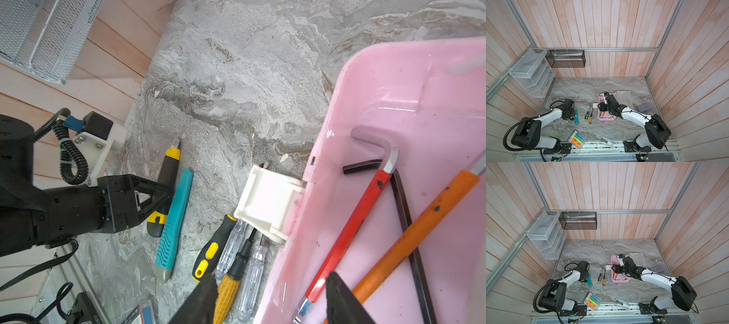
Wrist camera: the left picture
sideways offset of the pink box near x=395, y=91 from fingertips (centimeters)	11.5 to the right
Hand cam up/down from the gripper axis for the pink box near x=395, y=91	up
